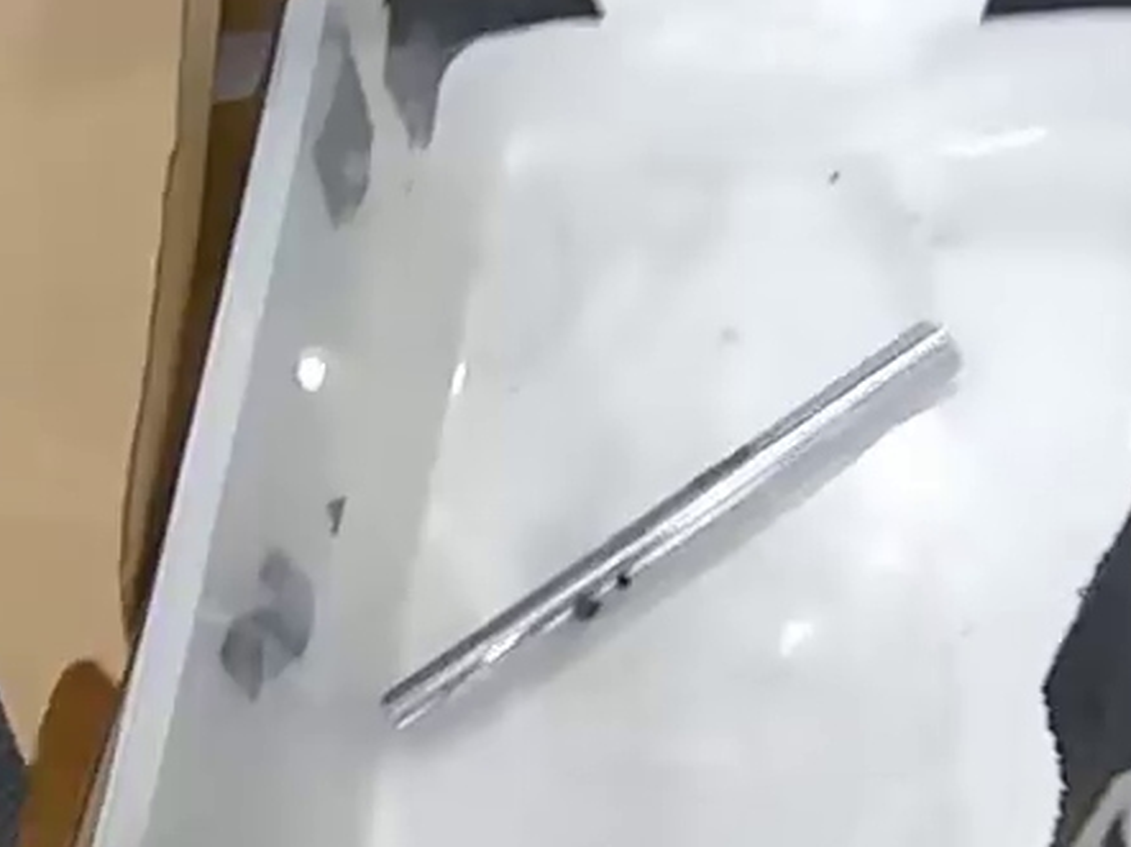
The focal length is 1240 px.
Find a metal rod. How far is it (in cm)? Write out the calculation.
Pixel: (681, 530)
Endpoints: (400, 728), (952, 344)
Apparent span = sqrt((952 - 400)^2 + (728 - 344)^2) = 672 px
True span ≈ 15.5 cm
Distance = focal length * true span / apparent span = 1240 * 15.5 / 672 = 28.6 cm
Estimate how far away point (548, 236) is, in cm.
31.9
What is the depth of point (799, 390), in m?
0.29
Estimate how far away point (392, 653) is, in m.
0.29
